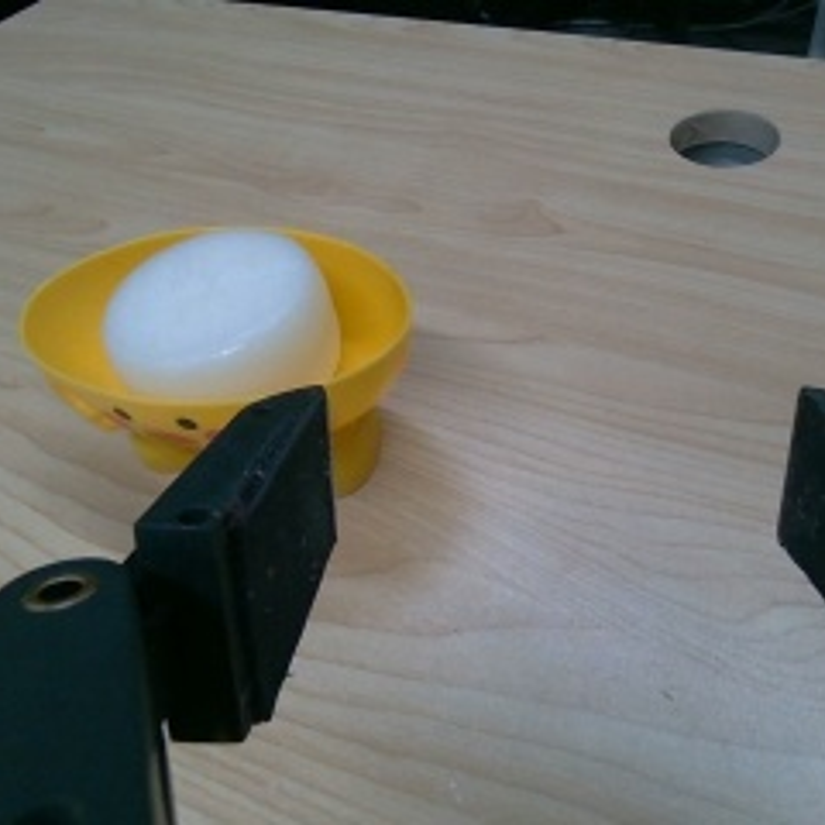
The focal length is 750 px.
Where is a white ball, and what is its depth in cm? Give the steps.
Location: (221, 335)
Edge pixels: (108, 314), (335, 314)
Size in pixels = 335 - 108 = 227 px
True size ≈ 6.4 cm
Distance = focal length * true size / size in pixels = 750 * 6.4 / 227 = 21.1 cm
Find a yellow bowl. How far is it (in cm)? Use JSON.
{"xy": [173, 424], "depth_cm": 20.0}
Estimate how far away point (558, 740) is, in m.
0.184
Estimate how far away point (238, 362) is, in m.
0.201
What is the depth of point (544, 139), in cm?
36.6
